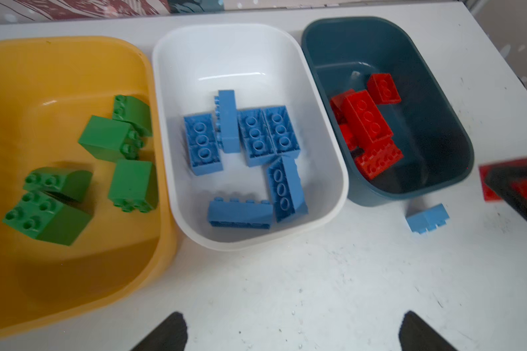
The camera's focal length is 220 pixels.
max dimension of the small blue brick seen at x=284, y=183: 6.6 centimetres.
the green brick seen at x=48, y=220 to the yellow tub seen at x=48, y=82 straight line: 15.6 centimetres.
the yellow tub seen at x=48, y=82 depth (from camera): 24.1 centimetres.
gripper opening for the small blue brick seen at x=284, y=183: 3.6 centimetres.
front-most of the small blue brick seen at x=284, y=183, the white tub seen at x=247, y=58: The small blue brick.
